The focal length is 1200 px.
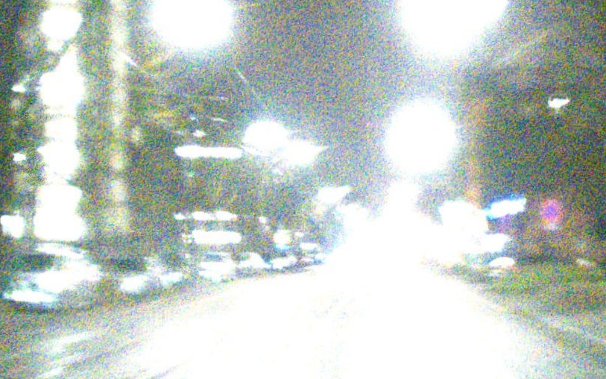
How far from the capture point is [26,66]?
2866 cm

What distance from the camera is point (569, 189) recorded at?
110ft

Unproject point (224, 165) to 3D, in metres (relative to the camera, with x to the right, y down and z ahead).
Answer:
(-4.43, -1.30, 69.19)

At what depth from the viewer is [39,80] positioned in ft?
94.7

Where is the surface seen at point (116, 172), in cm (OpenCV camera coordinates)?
(-718, -59, 4757)

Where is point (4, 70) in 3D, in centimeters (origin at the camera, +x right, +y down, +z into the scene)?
(-701, -266, 2923)

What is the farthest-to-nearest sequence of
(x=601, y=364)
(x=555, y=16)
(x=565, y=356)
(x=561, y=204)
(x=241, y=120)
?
1. (x=241, y=120)
2. (x=555, y=16)
3. (x=561, y=204)
4. (x=565, y=356)
5. (x=601, y=364)

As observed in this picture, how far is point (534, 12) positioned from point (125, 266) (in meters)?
16.5

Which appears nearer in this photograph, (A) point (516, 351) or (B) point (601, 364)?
(B) point (601, 364)

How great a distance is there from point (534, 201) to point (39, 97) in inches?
545

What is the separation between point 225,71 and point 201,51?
2312 mm

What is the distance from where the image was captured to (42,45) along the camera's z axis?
3388cm

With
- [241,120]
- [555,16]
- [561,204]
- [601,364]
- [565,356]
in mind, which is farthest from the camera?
[241,120]

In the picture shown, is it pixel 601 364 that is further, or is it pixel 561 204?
pixel 561 204

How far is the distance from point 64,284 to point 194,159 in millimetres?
24830

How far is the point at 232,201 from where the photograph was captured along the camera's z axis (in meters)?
70.1

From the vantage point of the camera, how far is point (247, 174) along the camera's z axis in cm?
7962

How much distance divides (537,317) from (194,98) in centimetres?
2067

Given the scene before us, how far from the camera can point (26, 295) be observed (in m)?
31.8

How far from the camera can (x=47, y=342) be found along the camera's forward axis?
20.2 metres

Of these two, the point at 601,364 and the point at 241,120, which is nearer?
the point at 601,364

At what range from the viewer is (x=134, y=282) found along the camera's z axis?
4240 centimetres

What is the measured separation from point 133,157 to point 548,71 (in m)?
17.9
